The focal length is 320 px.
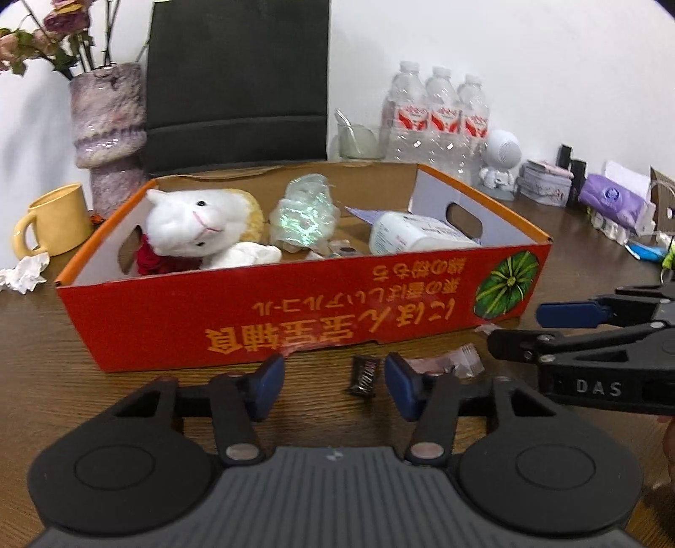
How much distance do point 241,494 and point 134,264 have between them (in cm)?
25.3

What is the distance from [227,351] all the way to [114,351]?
74mm

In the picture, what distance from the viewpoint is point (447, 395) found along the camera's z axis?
3.33 inches

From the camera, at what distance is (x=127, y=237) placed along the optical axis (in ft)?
0.73

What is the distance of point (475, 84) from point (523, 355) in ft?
1.65

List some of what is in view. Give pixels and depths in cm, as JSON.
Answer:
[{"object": "iridescent wrapper", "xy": [304, 216], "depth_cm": 26.9}, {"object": "white wipes pack", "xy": [415, 237], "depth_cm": 19.6}, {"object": "white plush toy", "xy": [197, 224], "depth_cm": 18.7}, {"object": "red box", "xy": [295, 312], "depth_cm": 16.7}, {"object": "pink wrapped candy", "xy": [456, 363], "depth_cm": 17.6}, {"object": "dark candy bar", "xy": [364, 376], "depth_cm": 17.2}]

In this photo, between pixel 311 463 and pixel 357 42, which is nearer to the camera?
pixel 311 463

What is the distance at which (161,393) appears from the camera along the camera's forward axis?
0.08m

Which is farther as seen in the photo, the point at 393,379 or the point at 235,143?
the point at 235,143

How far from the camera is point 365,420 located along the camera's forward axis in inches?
6.14

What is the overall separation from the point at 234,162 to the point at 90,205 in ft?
1.09

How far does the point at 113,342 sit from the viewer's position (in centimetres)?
15.0

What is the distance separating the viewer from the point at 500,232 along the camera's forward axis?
0.810 ft

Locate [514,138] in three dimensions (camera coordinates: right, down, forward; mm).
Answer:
(337, -272, 477)

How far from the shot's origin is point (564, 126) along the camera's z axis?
1.722 ft

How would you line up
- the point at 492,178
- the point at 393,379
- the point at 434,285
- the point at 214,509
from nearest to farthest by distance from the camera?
the point at 214,509 → the point at 393,379 → the point at 434,285 → the point at 492,178

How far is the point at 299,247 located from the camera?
274mm

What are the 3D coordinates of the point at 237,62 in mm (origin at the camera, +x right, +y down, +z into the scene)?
(-127, -285, 321)
